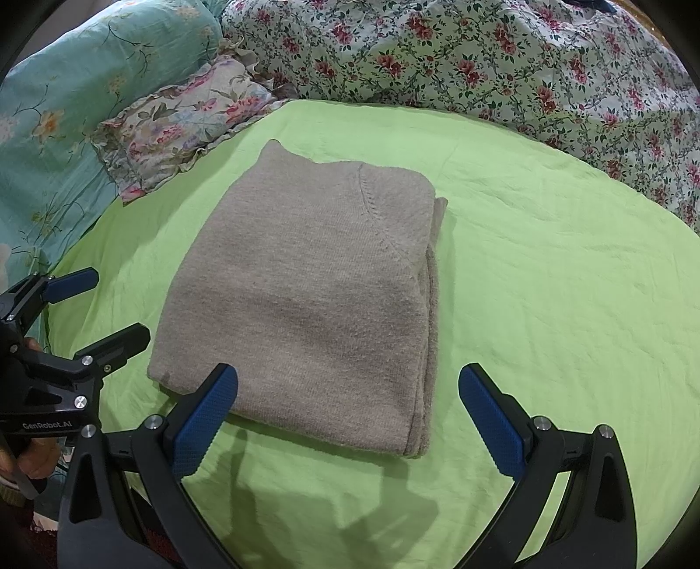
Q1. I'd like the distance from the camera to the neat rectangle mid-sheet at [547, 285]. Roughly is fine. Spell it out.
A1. Nine inches

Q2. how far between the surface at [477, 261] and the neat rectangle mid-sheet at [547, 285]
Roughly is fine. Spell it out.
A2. Three inches

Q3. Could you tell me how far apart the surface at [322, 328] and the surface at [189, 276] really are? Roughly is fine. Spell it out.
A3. Five inches

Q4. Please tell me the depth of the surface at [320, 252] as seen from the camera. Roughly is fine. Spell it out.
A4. Eight inches

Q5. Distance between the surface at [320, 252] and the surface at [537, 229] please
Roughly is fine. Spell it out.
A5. Ten inches

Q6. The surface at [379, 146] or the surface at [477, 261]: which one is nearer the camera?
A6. The surface at [477, 261]

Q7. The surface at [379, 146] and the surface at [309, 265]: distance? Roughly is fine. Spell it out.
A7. Ten inches

